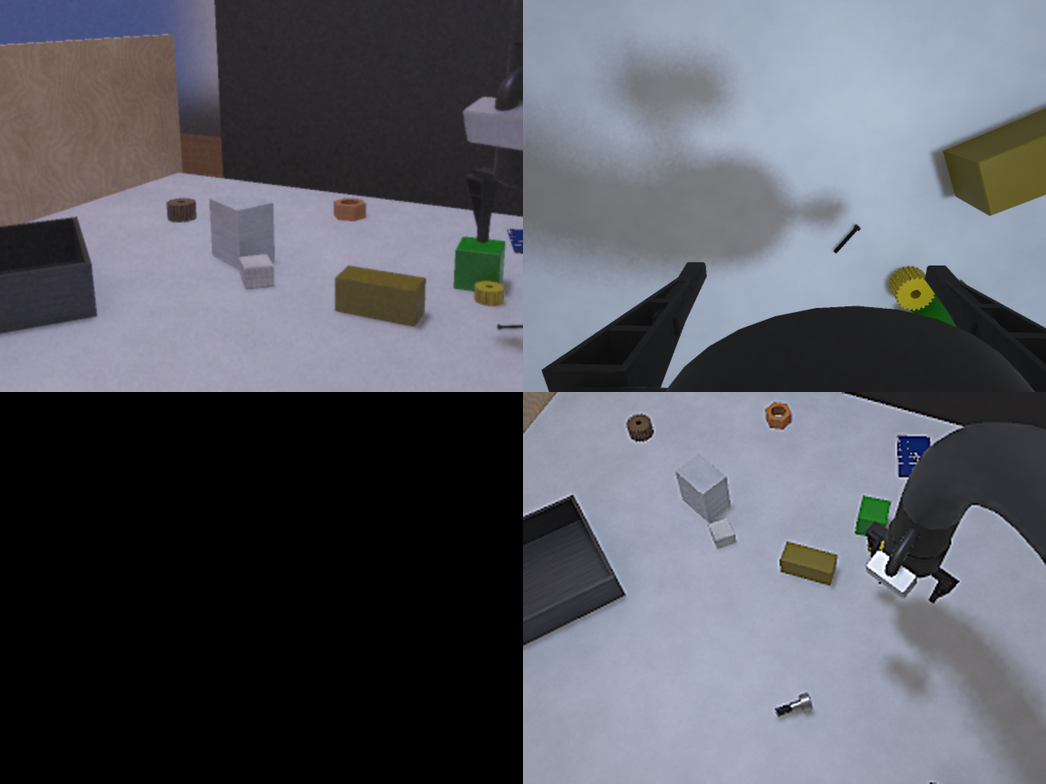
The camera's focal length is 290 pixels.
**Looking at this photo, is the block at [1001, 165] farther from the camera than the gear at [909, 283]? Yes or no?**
No.

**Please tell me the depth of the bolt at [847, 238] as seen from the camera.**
19.5 centimetres.

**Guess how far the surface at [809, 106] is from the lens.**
17.1 centimetres.

